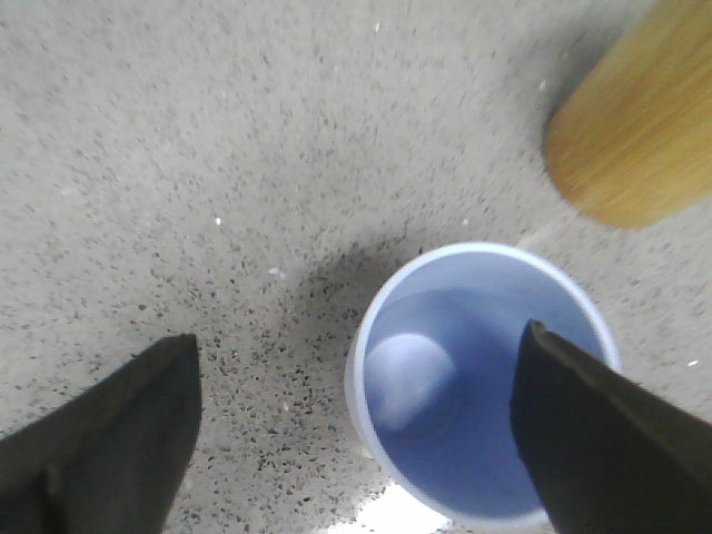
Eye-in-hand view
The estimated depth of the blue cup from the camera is 255 mm.
